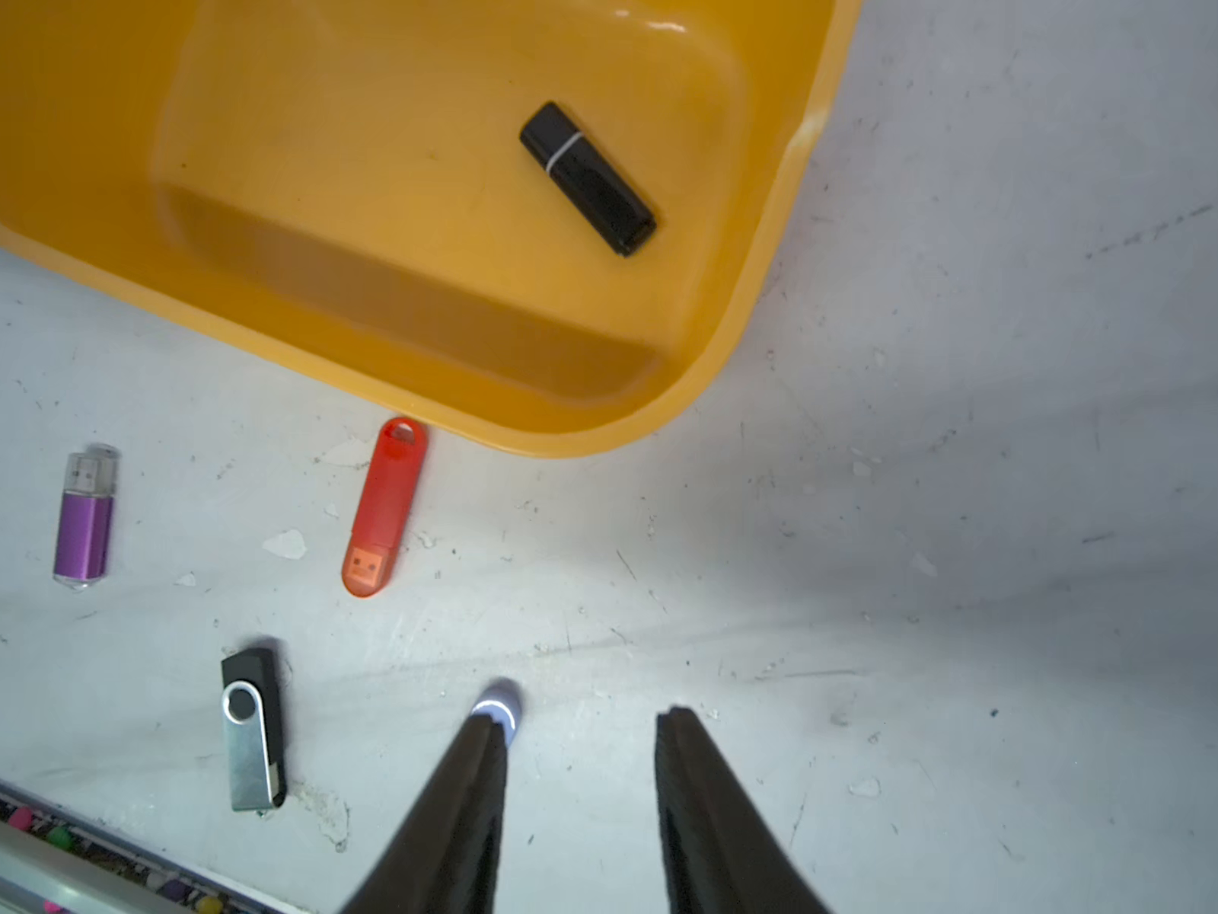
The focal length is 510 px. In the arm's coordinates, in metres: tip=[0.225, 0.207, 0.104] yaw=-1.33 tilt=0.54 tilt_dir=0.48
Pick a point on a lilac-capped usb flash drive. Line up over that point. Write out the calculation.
Lilac-capped usb flash drive: pixel (89, 490)
Where the gripper would land: (614, 615)
Offset right in the picture: about -0.214 m
Offset up in the picture: about 0.040 m
Picture right, in the arm's axes = (cos(yaw), sin(yaw)) = (cos(-1.33), sin(-1.33)) = (0.238, -0.971)
Picture up, in the arm's axes = (-sin(yaw), cos(yaw)) = (0.971, 0.238)
Move = offset right * picture right + offset up * picture up = -0.214 * (0.238, -0.971) + 0.040 * (0.971, 0.238) = (-0.012, 0.217) m
Goal = tip + move = (0.225, 0.207) + (-0.012, 0.217) = (0.213, 0.424) m
Length of the move = sqrt((-0.012)^2 + 0.217^2) = 0.217 m
Lined up already (within 0.02 m)? 0.217 >= 0.02, so no
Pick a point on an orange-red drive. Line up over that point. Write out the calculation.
Orange-red drive: pixel (383, 509)
Where the gripper would land: (614, 615)
Offset right in the picture: about -0.086 m
Offset up in the picture: about 0.035 m
Picture right, in the arm's axes = (cos(yaw), sin(yaw)) = (cos(-1.33), sin(-1.33)) = (0.238, -0.971)
Picture up, in the arm's axes = (-sin(yaw), cos(yaw)) = (0.971, 0.238)
Move = offset right * picture right + offset up * picture up = -0.086 * (0.238, -0.971) + 0.035 * (0.971, 0.238) = (0.014, 0.092) m
Goal = tip + move = (0.225, 0.207) + (0.014, 0.092) = (0.239, 0.299) m
Length of the move = sqrt(0.014^2 + 0.092^2) = 0.093 m
Lined up already (within 0.02 m)? 0.093 >= 0.02, so no
